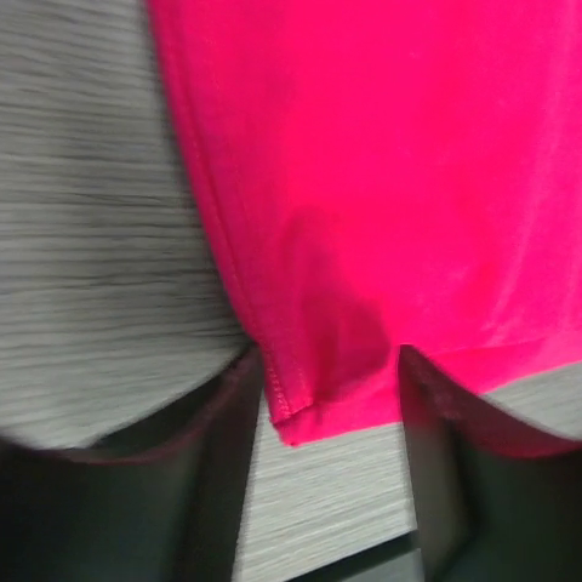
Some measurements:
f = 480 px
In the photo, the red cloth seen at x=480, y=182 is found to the right of the gripper.
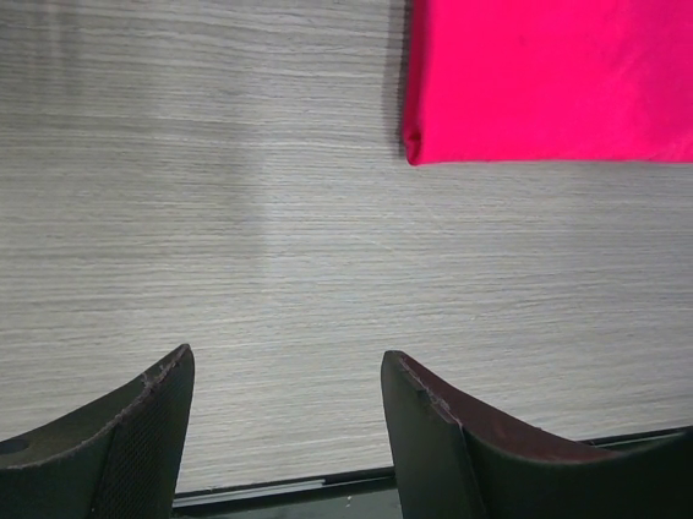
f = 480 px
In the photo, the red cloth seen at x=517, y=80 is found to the right of the gripper.
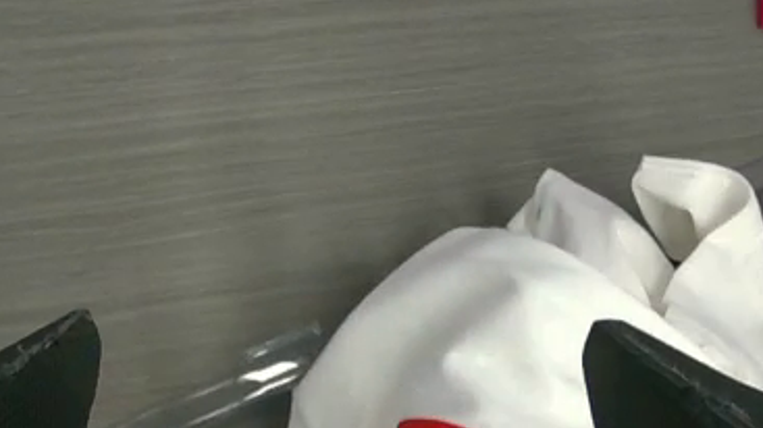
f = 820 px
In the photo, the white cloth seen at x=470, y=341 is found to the right of the gripper.
